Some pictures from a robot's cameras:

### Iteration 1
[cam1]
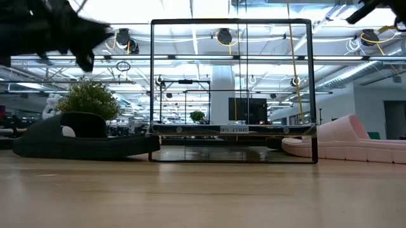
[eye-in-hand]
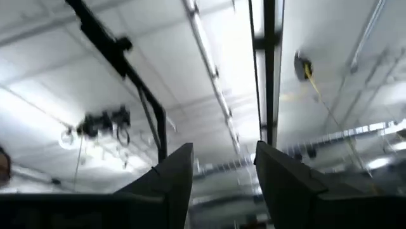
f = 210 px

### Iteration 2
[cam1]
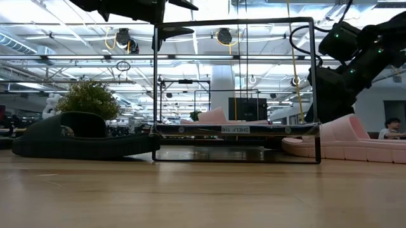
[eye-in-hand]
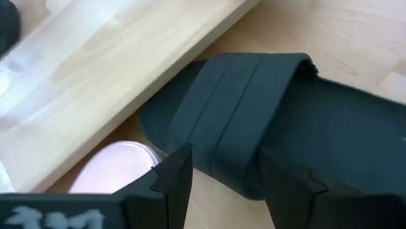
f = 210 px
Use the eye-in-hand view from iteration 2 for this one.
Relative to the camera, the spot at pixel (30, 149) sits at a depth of 0.6 ft.
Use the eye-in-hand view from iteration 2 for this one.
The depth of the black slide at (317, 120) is 0.4 ft.
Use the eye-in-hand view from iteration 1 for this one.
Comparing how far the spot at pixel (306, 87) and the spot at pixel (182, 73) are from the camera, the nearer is the spot at pixel (182, 73).
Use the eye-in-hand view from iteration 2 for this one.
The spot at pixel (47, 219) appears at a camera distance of 0.1 ft.
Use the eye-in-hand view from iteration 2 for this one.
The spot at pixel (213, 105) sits 0.4 ft from the camera.
